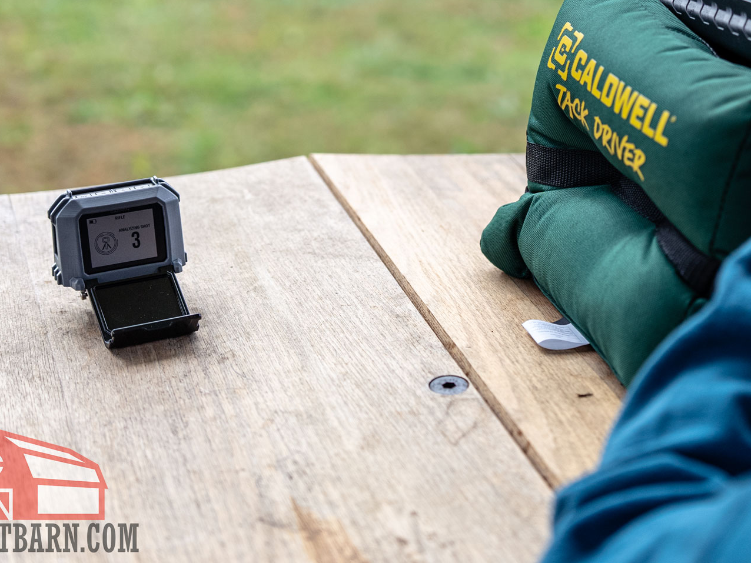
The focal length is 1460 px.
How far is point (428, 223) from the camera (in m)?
1.042
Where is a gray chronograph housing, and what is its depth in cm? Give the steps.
Location: (106, 204)
Endpoints: (53, 244), (179, 212)
Apparent size = sqrt((179 - 53)^2 + (244 - 212)^2) = 130 px
True size: about 7.9 cm
Depth = focal length * true size / apparent size = 1460 * 7.9 / 130 = 88.7 cm
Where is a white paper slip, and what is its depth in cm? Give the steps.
Location: (555, 335)
Endpoints: (521, 324), (589, 343)
Apparent size = sqrt((589 - 521)^2 + (343 - 324)^2) = 71 px
True size: about 4.2 cm
Depth = focal length * true size / apparent size = 1460 * 4.2 / 71 = 86.4 cm
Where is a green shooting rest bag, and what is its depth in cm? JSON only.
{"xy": [660, 173], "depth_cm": 80.0}
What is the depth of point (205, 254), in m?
0.989
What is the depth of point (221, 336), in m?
0.881
